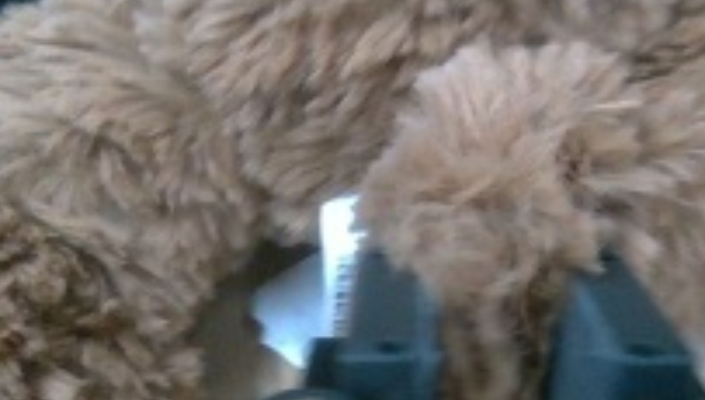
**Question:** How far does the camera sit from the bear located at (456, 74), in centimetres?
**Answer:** 10.1 cm

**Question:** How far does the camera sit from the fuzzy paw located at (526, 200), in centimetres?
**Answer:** 8.8 cm

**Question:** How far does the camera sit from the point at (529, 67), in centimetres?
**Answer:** 9.7 cm

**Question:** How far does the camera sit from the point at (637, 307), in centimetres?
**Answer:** 7.9 cm

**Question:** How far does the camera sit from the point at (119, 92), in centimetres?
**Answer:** 13.6 cm

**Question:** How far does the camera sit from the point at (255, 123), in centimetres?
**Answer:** 12.9 cm

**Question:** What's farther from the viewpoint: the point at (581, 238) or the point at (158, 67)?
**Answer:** The point at (158, 67)

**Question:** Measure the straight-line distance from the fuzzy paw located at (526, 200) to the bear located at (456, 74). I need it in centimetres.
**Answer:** 2.2 cm

